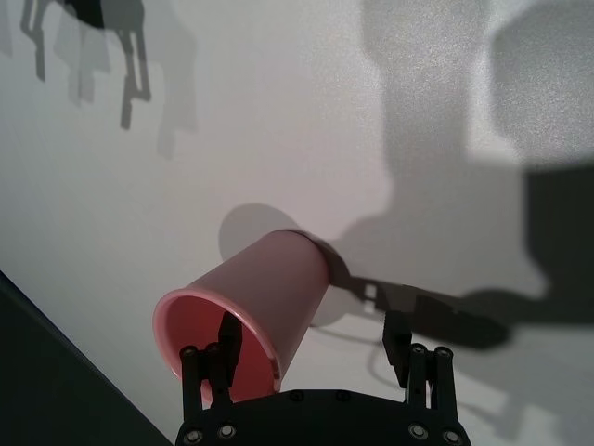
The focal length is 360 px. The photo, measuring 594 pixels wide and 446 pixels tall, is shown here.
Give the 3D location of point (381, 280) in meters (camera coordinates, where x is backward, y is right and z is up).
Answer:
(-0.204, 0.049, -0.032)

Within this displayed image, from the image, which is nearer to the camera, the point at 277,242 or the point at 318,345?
the point at 277,242

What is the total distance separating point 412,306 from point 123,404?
842 millimetres

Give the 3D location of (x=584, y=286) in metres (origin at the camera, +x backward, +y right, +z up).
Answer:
(-0.161, 0.130, -0.029)

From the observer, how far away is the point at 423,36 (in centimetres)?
15.2

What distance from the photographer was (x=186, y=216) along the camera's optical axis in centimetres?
25.3

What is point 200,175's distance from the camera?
9.22 inches

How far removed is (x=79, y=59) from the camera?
0.242m

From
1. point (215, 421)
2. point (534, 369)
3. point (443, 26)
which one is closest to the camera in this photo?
point (215, 421)

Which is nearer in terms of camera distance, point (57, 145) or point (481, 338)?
point (481, 338)

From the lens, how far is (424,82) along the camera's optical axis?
15.9 centimetres

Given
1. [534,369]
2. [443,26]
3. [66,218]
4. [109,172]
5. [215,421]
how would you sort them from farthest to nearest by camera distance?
[66,218] > [109,172] > [534,369] > [443,26] > [215,421]

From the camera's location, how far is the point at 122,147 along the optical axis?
10.06 inches

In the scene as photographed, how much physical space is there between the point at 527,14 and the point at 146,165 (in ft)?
0.745

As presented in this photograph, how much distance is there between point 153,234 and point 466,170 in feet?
0.717

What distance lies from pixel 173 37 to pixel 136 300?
21.8 centimetres

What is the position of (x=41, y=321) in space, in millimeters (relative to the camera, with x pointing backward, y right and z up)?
(-708, -496, -195)

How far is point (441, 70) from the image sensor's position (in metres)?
0.154

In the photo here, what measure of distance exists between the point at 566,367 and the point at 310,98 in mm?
184

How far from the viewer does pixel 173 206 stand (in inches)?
10.05

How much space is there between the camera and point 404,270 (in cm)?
19.6

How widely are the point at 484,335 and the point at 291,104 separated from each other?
158 mm

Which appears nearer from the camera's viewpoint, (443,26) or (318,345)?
(443,26)
